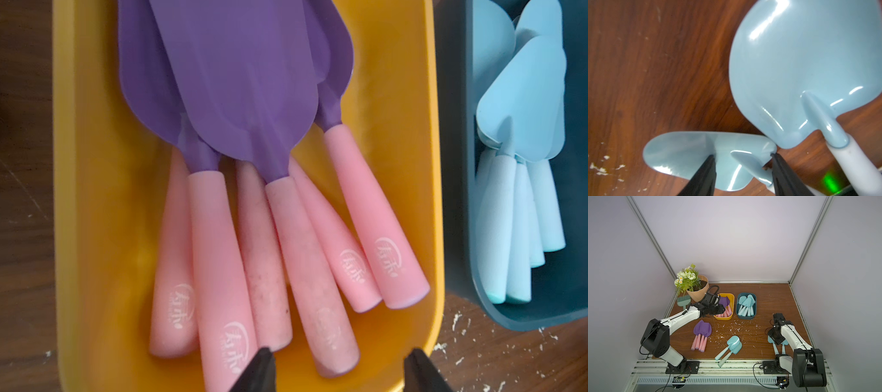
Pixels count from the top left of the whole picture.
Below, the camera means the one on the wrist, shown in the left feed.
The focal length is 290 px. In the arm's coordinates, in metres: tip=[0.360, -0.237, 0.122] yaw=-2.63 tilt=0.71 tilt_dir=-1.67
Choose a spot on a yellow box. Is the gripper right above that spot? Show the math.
Yellow box: at (427, 133)
Where the gripper would land: (286, 294)
Error right in the picture: about 0.076 m
Error up in the picture: about 0.081 m
Picture right, in the arm's axes = (cos(yaw), sin(yaw)) = (cos(-2.63), sin(-2.63)) = (-0.872, -0.490)
Picture up, in the arm's axes = (-sin(yaw), cos(yaw)) = (0.490, -0.872)
Move = error right * picture right + error up * picture up = 0.076 * (-0.872, -0.490) + 0.081 * (0.490, -0.872) = (-0.027, -0.108) m
Goal = tip + move = (0.360, -0.237) + (-0.027, -0.108) = (0.333, -0.345) m
Distance to move = sqrt((-0.027)^2 + (-0.108)^2) = 0.111 m
Lined up (within 0.02 m)? 0.111 >= 0.02, so no
